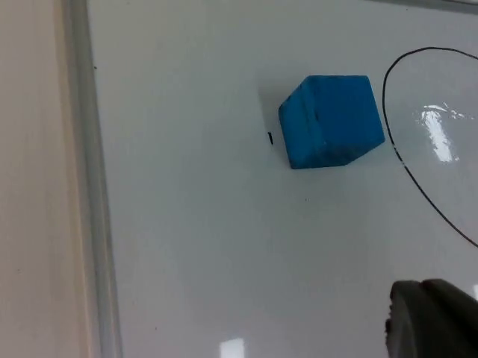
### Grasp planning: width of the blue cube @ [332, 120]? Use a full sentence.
The true width of the blue cube @ [332, 120] is 7.2 centimeters.

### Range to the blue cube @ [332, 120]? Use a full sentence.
From the viewpoint of this photo, the blue cube @ [332, 120] is 31.7 centimeters away.

